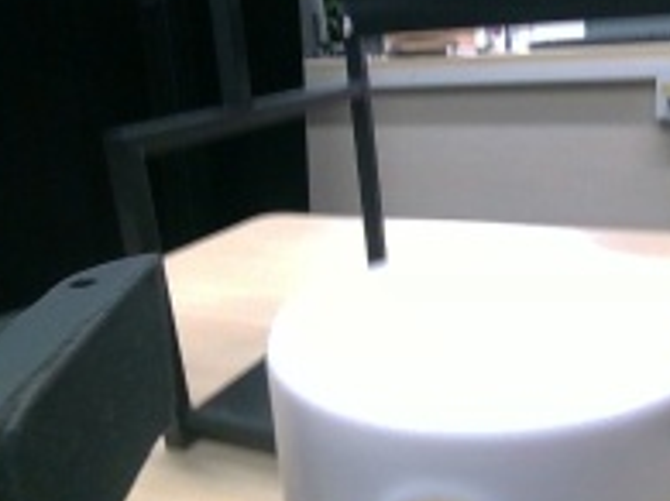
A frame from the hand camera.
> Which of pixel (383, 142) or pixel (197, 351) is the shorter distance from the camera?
Pixel (197, 351) is closer to the camera.
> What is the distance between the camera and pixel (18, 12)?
Looks like 144 cm.
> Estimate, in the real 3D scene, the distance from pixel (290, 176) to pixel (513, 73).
Estimated: 54 cm.
